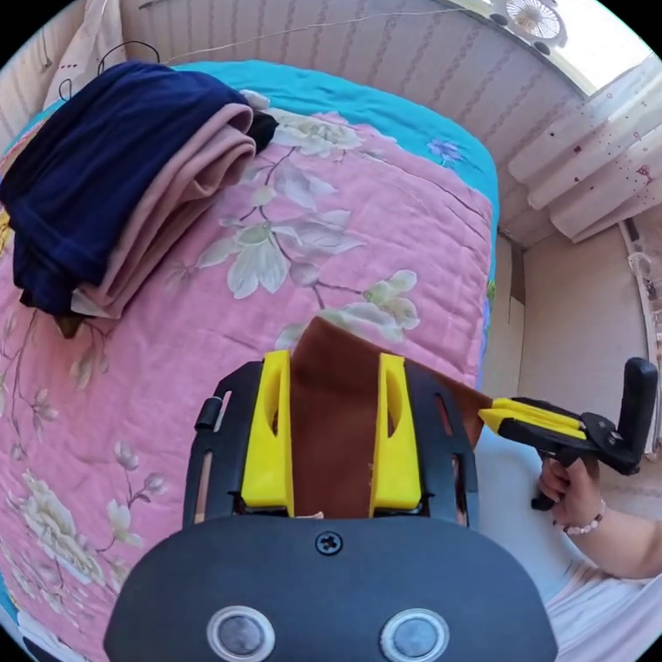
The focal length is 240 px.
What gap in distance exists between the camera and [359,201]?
0.30m

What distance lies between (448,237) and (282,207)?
222 mm

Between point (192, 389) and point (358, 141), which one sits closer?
point (192, 389)

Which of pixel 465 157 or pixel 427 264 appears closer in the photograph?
pixel 427 264

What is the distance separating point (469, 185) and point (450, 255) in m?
0.19

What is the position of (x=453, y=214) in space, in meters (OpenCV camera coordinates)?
(0.181, -0.178, 0.318)

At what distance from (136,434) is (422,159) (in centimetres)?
55.6

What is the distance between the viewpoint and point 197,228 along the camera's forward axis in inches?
9.89

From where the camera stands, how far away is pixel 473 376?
10.39 inches

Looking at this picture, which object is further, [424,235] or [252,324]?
[424,235]

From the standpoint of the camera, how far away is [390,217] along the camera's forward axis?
296 millimetres

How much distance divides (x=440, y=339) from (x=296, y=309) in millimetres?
163

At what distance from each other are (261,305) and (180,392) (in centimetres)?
11.7

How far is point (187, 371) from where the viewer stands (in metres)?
0.21

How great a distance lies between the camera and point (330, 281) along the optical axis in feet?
0.85

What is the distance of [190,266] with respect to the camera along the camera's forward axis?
0.24 meters

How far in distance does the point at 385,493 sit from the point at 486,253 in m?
0.37

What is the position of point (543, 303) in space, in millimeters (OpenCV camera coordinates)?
(1130, -176, 1007)

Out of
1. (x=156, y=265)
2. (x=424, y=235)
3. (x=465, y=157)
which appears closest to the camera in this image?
(x=156, y=265)

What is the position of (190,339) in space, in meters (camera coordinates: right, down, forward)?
(-0.139, 0.006, 0.219)

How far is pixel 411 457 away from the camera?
0.07m

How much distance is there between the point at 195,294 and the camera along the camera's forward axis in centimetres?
23.1

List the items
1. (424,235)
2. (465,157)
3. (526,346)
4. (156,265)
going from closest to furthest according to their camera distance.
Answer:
(156,265) → (424,235) → (465,157) → (526,346)
